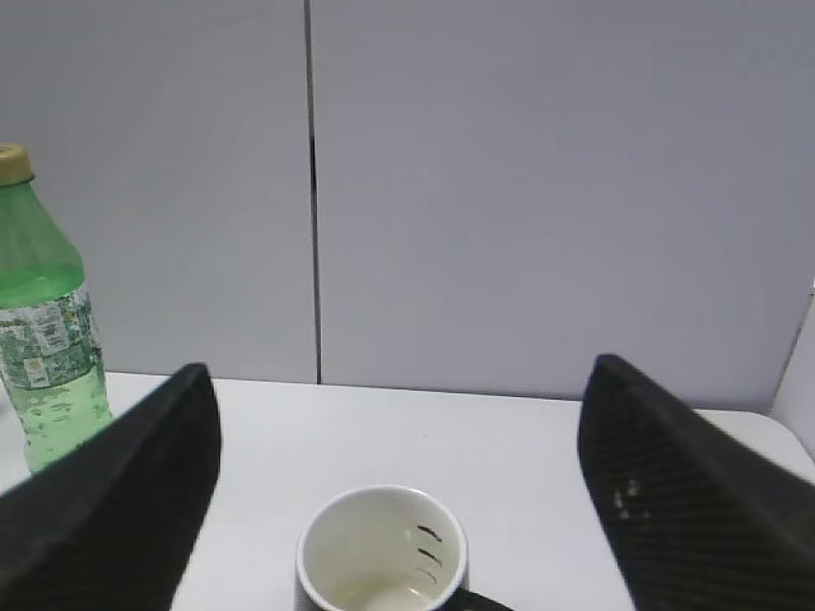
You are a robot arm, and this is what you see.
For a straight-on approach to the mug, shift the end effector 9mm left and 197mm down.
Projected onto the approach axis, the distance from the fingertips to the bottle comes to 221mm.
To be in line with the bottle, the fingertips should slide 202mm left.
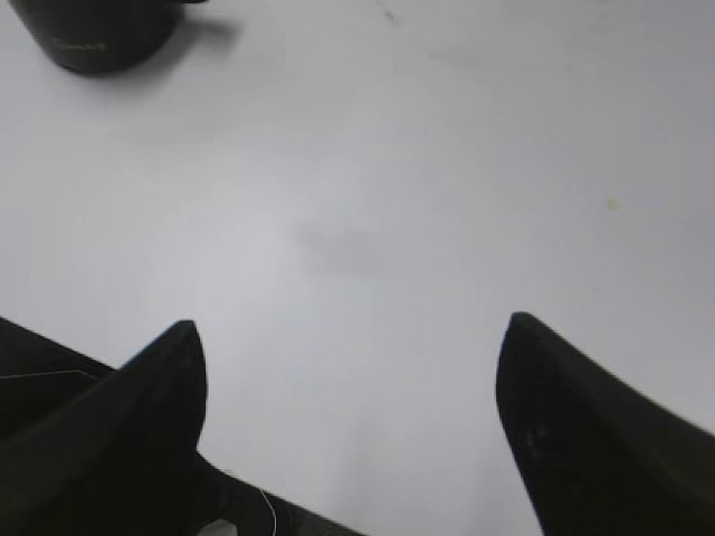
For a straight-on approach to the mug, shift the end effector 136mm left and 54mm up.
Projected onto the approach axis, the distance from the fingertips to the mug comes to 219mm.
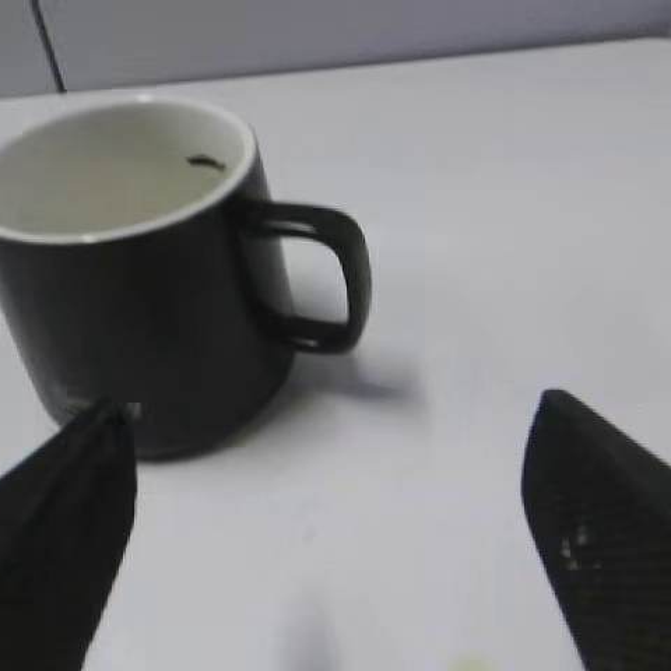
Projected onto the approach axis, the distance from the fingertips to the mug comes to 66mm.
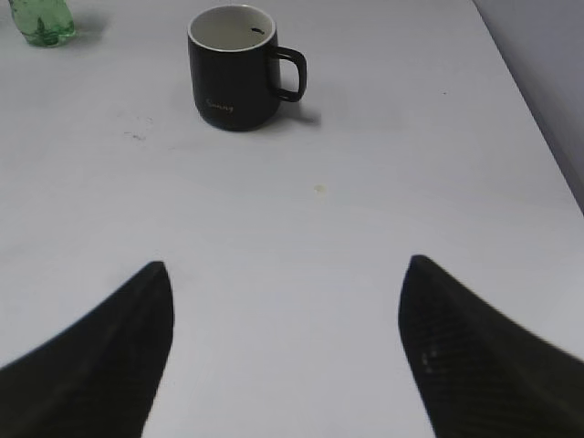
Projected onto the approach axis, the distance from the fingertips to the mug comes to 298mm.
